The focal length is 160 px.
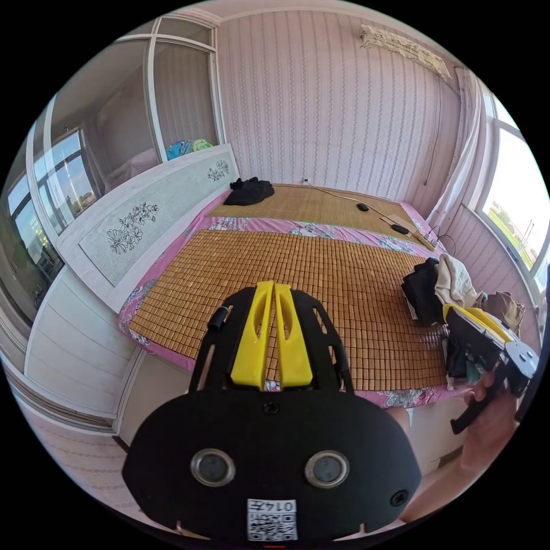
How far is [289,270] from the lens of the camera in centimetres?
103.2

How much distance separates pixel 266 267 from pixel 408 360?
1002mm

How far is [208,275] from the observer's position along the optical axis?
103.1cm

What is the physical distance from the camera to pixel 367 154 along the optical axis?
1581 millimetres

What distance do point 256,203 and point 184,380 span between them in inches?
77.69

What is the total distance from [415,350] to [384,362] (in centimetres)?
23.2

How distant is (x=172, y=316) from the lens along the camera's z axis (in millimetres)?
834

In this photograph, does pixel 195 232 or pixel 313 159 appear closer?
pixel 195 232

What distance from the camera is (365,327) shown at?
0.75 m

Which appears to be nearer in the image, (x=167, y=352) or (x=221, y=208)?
(x=167, y=352)

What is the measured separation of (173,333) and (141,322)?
0.29 meters

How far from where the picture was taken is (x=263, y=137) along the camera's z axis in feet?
5.64

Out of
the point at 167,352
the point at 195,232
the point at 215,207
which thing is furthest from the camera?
the point at 215,207

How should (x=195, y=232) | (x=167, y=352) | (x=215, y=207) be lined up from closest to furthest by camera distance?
(x=167, y=352), (x=195, y=232), (x=215, y=207)

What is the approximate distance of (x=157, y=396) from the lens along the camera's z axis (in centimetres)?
101.5

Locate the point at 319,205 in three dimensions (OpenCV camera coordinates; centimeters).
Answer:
(48.0, -84.0, 166.4)

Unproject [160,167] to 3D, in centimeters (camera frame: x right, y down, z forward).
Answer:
(-101.2, -99.5, 97.6)

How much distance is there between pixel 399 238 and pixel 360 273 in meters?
0.79

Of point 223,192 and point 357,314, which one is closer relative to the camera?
point 357,314

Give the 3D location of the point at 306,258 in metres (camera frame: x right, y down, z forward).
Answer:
(0.210, -0.155, 1.104)

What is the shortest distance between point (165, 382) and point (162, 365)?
182 millimetres

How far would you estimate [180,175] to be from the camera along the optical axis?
47.78 inches

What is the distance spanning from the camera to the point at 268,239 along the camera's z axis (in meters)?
1.26
